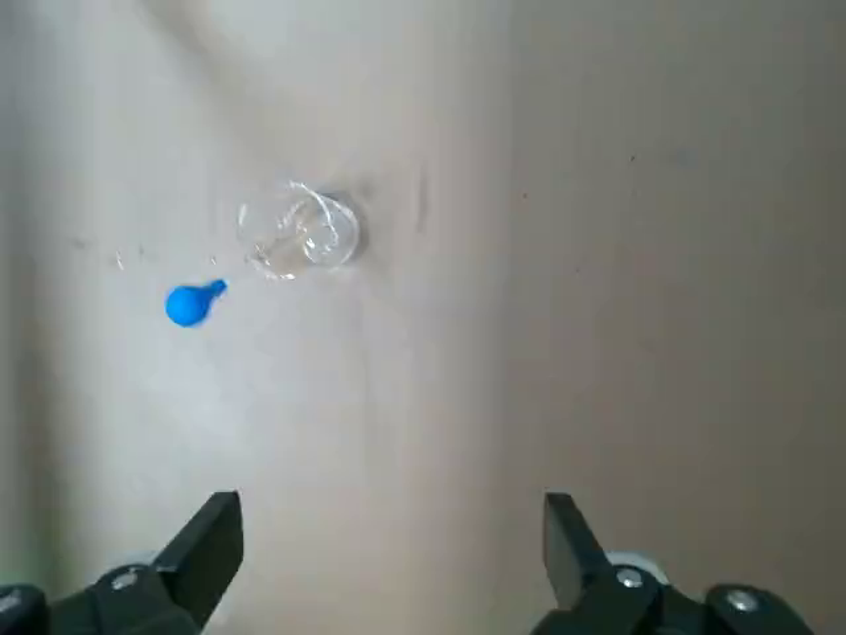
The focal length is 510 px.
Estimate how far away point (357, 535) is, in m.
0.635
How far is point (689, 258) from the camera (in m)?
0.555
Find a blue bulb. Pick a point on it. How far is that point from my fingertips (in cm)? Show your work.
Where the fingertips would meet: at (396, 499), depth ≈ 15.6 cm
Blue bulb: at (189, 303), depth ≈ 40.4 cm
Forward = object depth − fingertip depth = 40.4 − 15.6 = 24.8 cm
Right of the fingertips ≈ -17.8 cm
Down from the fingertips ≈ -6.7 cm
Straight-line distance = √(forward² + right² + down²) = √(24.8² + (-17.8)² + (-6.7)²) = 31.3 cm
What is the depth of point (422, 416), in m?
0.608
